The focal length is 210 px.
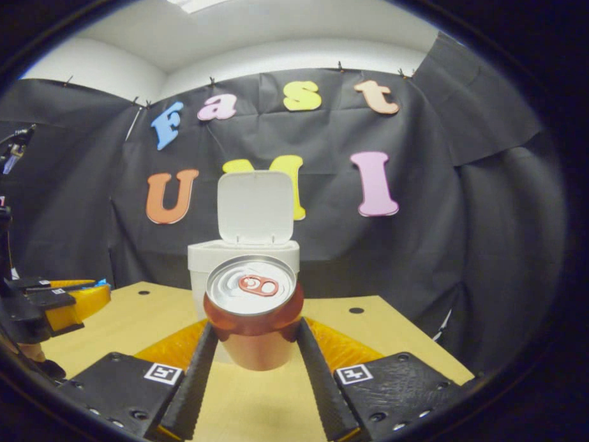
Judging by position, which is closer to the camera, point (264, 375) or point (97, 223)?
point (264, 375)

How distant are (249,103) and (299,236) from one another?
2.732 ft

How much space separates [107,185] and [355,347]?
1.37 m

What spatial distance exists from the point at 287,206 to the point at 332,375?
45.4 centimetres

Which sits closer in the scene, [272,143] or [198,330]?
[198,330]

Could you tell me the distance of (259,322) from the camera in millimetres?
93

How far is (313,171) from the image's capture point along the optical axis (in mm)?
829

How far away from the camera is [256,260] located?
122mm

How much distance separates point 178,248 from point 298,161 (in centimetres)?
70.5

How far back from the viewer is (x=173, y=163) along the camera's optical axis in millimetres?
896

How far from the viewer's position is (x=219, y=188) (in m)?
0.49

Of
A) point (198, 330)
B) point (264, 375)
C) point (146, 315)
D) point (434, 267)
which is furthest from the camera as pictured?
point (434, 267)

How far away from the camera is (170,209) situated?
85.8 cm

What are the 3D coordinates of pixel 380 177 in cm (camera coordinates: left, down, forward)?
(-35.3, -19.7, 75.8)

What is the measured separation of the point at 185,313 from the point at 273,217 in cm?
46.6

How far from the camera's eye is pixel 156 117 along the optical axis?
37.30 inches

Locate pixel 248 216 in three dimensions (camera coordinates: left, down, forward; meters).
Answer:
(0.115, -0.014, 0.502)

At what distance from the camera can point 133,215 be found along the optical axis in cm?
85.2

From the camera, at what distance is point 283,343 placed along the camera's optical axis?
0.11 meters

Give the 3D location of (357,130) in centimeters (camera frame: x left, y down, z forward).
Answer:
(-30.0, -46.0, 81.0)

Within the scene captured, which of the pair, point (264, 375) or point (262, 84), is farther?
point (262, 84)

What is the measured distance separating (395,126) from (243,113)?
75.3 centimetres

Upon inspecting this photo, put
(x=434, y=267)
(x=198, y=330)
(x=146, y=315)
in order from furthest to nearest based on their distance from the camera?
1. (x=434, y=267)
2. (x=146, y=315)
3. (x=198, y=330)
